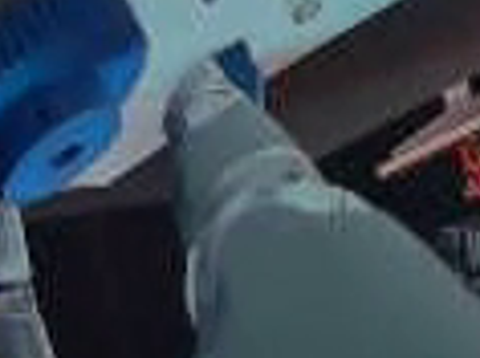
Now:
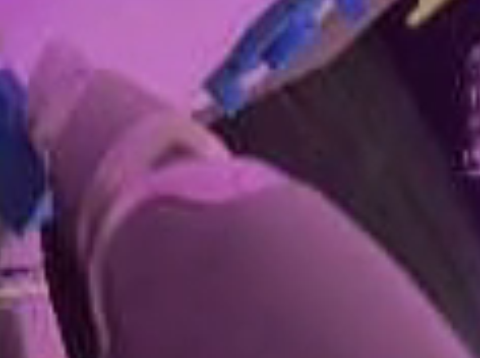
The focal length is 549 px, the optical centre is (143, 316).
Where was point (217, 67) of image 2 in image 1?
out of view
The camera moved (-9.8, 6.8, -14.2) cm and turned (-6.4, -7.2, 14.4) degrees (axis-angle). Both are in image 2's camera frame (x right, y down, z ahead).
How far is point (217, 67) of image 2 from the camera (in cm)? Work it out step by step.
Same point in image 1: out of view, so can't triangulate
Estimated depth ≈ 27.4 cm
